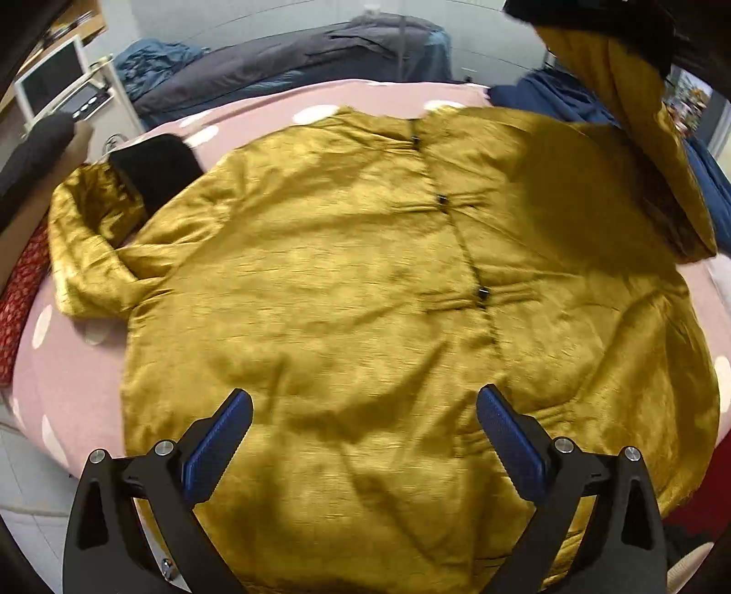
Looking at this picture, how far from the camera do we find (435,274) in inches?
7.85

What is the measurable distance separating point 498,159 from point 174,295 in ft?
1.06

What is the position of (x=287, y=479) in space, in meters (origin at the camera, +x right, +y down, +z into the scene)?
(-0.045, 0.099, 0.133)

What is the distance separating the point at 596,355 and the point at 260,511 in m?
0.26

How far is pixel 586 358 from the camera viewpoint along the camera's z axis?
0.538 ft

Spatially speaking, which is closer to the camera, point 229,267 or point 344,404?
point 344,404

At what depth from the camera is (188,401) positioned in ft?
0.46

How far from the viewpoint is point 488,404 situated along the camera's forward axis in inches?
3.81

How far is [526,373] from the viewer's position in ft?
0.53

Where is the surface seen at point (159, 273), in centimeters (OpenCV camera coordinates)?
(-17.3, -2.7, 18.8)

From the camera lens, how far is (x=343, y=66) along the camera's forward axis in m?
0.66

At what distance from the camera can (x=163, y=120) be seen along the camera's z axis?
3.034 feet

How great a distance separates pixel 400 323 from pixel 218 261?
0.486ft

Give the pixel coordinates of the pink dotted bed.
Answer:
[69, 389]

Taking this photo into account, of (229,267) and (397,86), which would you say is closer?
(229,267)

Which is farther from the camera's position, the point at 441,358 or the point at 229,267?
the point at 229,267

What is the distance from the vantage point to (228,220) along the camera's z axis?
0.745 feet

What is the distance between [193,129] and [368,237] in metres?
0.48
